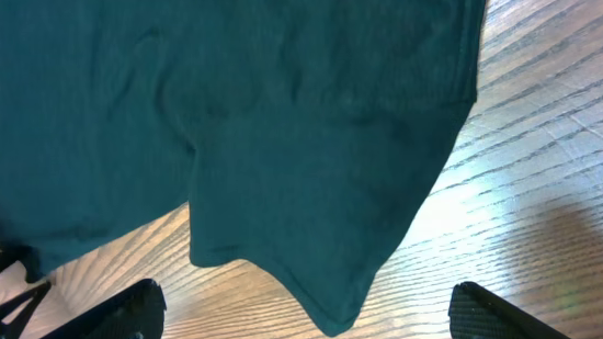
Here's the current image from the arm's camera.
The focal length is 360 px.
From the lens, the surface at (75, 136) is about 31 cm away.
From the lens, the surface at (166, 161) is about 28 cm away.
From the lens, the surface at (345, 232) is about 24 cm away.
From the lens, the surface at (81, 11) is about 25 cm away.
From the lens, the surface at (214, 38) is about 22 cm away.
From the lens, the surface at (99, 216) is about 35 cm away.
